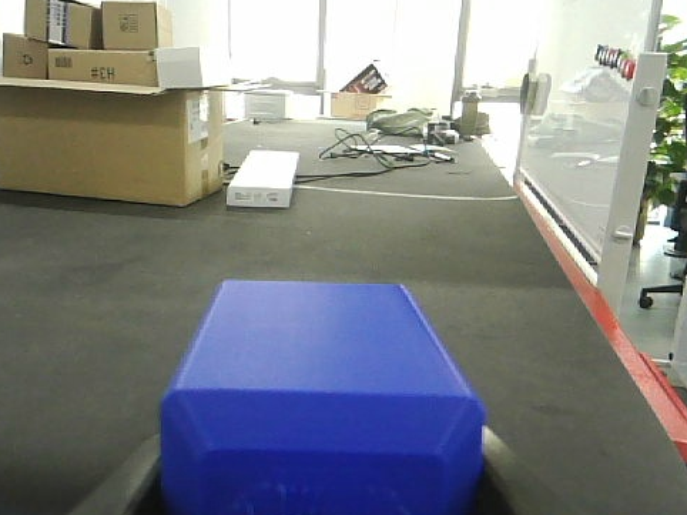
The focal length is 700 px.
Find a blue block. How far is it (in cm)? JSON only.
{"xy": [312, 374], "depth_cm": 10.4}
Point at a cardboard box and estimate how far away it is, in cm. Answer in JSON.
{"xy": [90, 137], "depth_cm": 151.6}
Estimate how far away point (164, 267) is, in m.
1.11
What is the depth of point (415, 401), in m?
0.10
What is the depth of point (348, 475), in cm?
9.1
